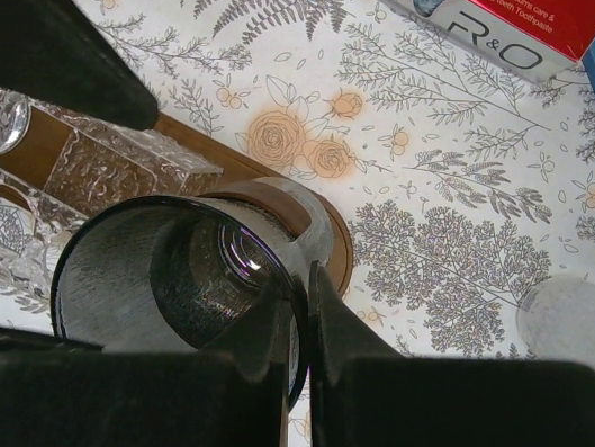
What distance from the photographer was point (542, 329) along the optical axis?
0.289 metres

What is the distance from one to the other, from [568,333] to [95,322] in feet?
0.855

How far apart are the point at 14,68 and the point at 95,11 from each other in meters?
0.230

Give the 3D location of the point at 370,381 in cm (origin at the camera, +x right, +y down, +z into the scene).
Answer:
(0.5, 1.2, 3.3)

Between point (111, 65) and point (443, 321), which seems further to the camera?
point (443, 321)

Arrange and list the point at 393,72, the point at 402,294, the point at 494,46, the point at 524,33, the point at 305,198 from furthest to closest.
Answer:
1. the point at 402,294
2. the point at 393,72
3. the point at 494,46
4. the point at 524,33
5. the point at 305,198

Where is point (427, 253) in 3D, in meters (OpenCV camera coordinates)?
(0.095, 0.022, 0.319)

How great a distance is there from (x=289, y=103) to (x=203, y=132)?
0.213ft

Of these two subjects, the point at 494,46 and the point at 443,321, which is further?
the point at 443,321

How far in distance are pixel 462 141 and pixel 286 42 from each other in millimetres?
141

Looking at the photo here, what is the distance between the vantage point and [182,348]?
0.568 ft

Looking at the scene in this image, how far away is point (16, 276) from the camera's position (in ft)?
0.736

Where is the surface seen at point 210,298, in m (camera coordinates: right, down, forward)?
(-0.037, 0.032, 0.190)

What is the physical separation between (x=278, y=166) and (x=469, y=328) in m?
0.184

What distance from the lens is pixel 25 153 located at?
0.974ft

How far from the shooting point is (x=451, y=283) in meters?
0.321

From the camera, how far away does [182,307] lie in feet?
0.596

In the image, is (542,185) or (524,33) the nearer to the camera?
(524,33)

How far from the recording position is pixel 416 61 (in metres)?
0.301

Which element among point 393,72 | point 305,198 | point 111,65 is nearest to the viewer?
point 111,65

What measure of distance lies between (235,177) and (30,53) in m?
0.182

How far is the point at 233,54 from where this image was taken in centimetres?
30.7

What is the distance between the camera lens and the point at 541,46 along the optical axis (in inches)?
10.01
